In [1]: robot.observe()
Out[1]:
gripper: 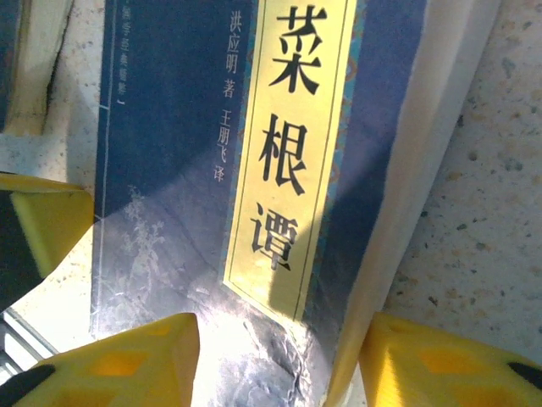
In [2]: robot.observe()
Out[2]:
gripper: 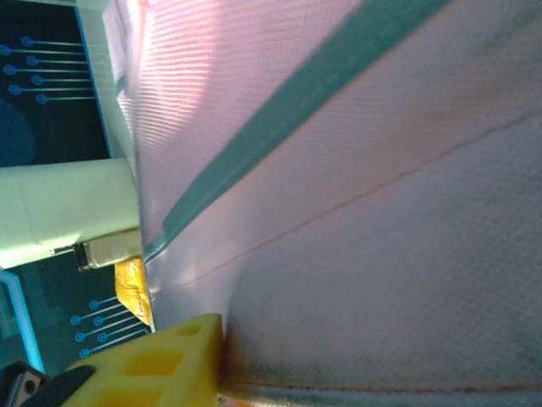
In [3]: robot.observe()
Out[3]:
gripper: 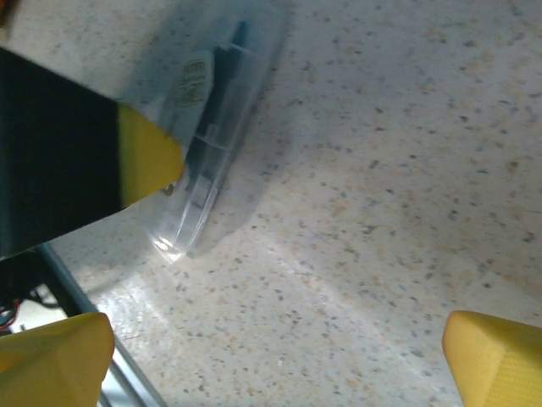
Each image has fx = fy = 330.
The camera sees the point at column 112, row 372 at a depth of 22.8 centimeters.
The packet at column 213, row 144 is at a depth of 17.1 centimeters.
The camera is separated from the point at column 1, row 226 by 9.0 centimeters.
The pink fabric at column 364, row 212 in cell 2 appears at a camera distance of 6.7 centimeters.
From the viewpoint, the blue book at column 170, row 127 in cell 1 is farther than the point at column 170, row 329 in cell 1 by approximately 3.1 centimeters.
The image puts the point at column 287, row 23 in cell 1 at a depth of 7.8 centimeters.
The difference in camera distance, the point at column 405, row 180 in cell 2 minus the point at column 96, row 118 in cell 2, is -63.1 centimeters.
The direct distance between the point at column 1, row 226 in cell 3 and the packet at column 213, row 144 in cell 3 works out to 9.9 centimeters.
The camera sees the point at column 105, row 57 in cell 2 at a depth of 53.2 centimeters.
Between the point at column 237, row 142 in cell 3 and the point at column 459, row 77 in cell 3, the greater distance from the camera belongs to the point at column 237, row 142 in cell 3.
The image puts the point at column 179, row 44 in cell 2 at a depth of 12.1 centimeters.
